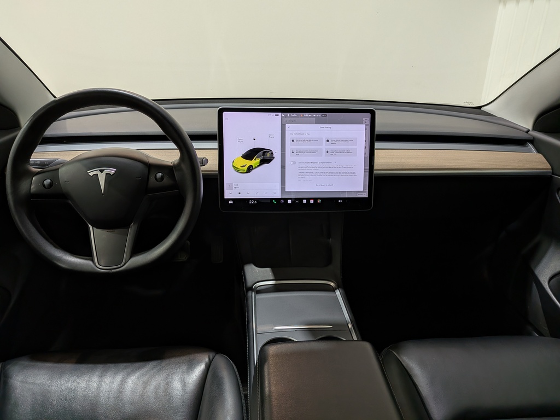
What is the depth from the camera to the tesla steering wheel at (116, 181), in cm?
78.0
